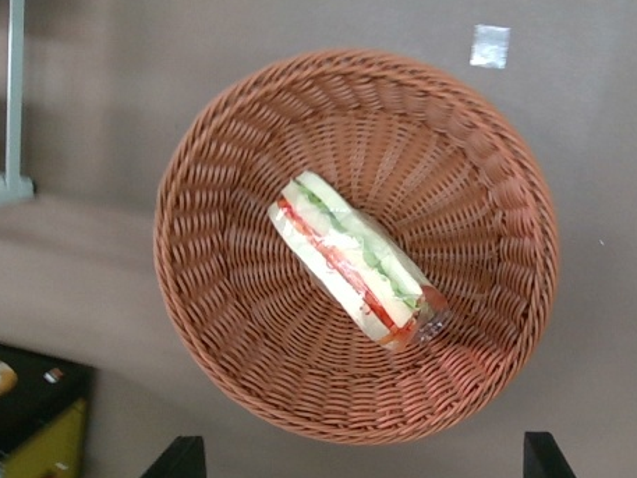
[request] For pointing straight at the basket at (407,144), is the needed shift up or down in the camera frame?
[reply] up
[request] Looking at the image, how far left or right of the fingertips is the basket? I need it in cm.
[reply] 1.8 cm to the right
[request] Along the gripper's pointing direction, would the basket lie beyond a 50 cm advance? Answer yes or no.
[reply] no
